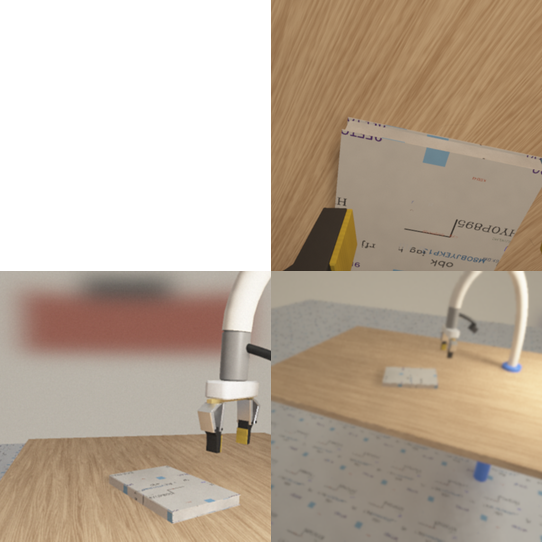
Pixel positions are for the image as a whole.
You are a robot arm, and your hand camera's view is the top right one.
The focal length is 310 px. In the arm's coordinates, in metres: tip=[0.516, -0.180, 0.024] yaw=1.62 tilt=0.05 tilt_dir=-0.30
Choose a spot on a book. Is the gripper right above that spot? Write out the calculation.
Book: pixel (429, 211)
Going straight down, the gripper lands at: (443, 100)
Error right in the picture ≈ -0.008 m
Error up in the picture ≈ -0.092 m
Picture right, in the arm's axes = (cos(yaw), sin(yaw)) = (cos(1.62), sin(1.62)) = (-0.049, 0.999)
Picture up, in the arm's axes = (-sin(yaw), cos(yaw)) = (-0.999, -0.049)
Move = error right × picture right + error up × picture up = -0.008 × (-0.049, 0.999) + (-0.092) × (-0.999, -0.049) = (0.092, -0.003) m
Target = tip + move = (0.516, -0.180) + (0.092, -0.003) = (0.608, -0.183) m
Length of the move = √(0.092² + (-0.003)²) = 0.092 m
Lined up (within 0.02 m)? 0.092 ≥ 0.02, so no
